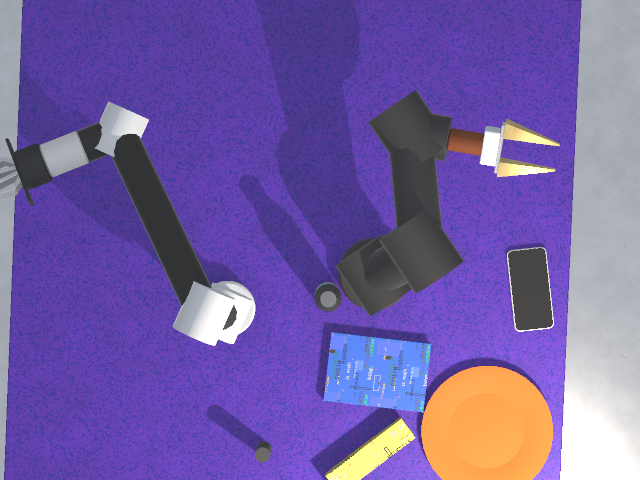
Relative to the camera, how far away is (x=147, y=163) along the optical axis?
318.4 centimetres

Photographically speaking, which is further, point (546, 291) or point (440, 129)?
point (546, 291)

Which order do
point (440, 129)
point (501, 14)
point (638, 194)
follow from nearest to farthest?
1. point (440, 129)
2. point (501, 14)
3. point (638, 194)

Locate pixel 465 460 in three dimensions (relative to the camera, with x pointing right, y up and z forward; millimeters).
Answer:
(283, -429, 3433)

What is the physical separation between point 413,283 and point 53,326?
0.752 m

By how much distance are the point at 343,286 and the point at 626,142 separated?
1.011m

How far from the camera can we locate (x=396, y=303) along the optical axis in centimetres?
343.2

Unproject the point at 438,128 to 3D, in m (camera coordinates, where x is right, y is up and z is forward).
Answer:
(0.212, 0.199, 3.155)

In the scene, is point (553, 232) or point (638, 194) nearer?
point (553, 232)

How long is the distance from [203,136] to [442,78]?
1.565 feet

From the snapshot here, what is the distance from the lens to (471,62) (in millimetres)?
3424

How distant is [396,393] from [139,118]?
2.406 feet

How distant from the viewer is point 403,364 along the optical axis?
11.205ft

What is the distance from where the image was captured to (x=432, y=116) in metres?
3.172

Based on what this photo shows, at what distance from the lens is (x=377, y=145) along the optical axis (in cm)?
342.7

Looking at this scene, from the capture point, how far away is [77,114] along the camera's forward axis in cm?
342.5

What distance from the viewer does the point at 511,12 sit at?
342.2cm
